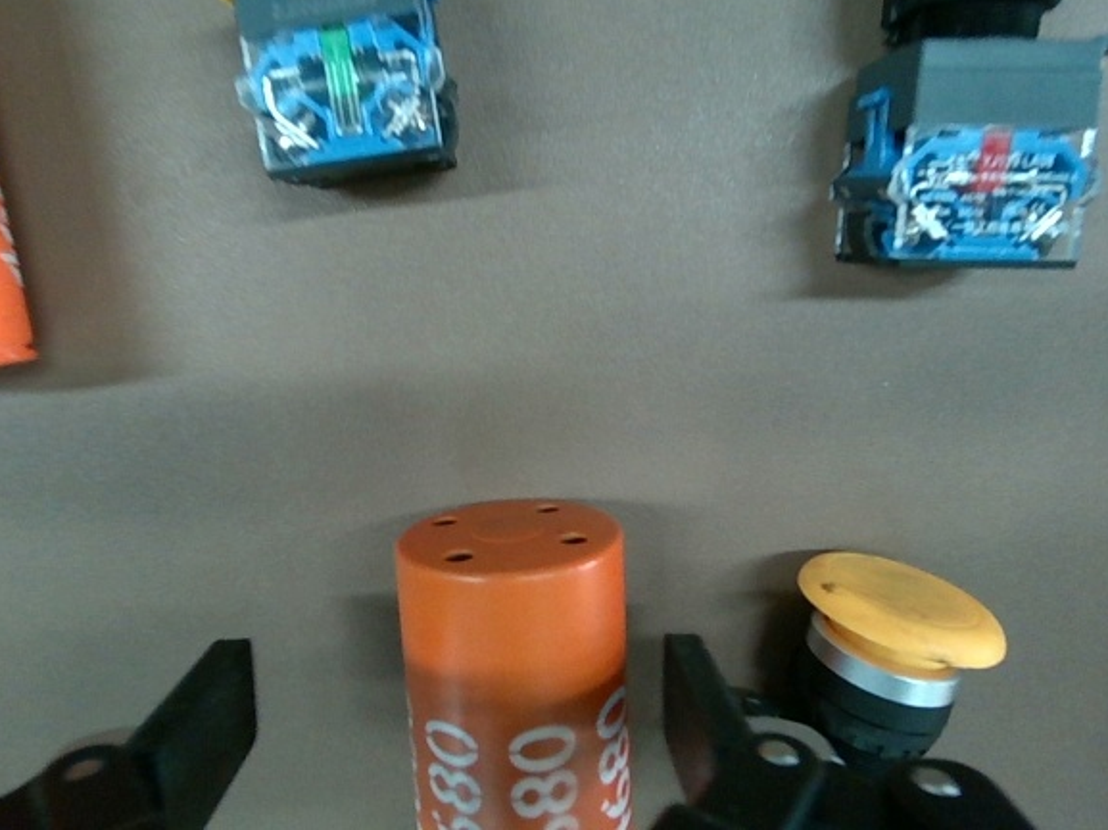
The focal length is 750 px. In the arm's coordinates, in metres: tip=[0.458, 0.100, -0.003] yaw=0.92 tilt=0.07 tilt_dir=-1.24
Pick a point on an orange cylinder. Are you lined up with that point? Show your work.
Orange cylinder: at (513, 665)
Spot straight below the gripper: (462, 658)
Gap right in the image ~ 0.013 m
Gap up in the image ~ 0.016 m
Image right, in the arm's axes = (cos(yaw), sin(yaw)) = (cos(0.92), sin(0.92)) = (0.606, 0.796)
Image up, in the arm's axes = (-sin(yaw), cos(yaw)) = (-0.796, 0.606)
Move = gap right * image right + gap up * image up = 0.013 * (0.606, 0.796) + 0.016 * (-0.796, 0.606) = (-0.005, 0.020) m
Target = tip + move = (0.458, 0.100) + (-0.005, 0.020) = (0.453, 0.120) m
Distance to move = sqrt((-0.005)**2 + 0.020**2) = 0.021 m
Lined up (within 0.02 m)? 0.021 >= 0.02, so no
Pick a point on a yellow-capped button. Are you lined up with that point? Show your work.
Yellow-capped button: at (897, 650)
Spot straight below the gripper: (462, 658)
Gap right in the image ~ 0.085 m
Gap up in the image ~ 0.012 m
Image right, in the arm's axes = (cos(yaw), sin(yaw)) = (cos(0.92), sin(0.92)) = (0.606, 0.796)
Image up, in the arm's axes = (-sin(yaw), cos(yaw)) = (-0.796, 0.606)
Move = gap right * image right + gap up * image up = 0.085 * (0.606, 0.796) + 0.012 * (-0.796, 0.606) = (0.042, 0.075) m
Target = tip + move = (0.458, 0.100) + (0.042, 0.075) = (0.500, 0.175) m
Distance to move = sqrt(0.042**2 + 0.075**2) = 0.086 m
Lined up (within 0.02 m)? 0.086 >= 0.02, so no
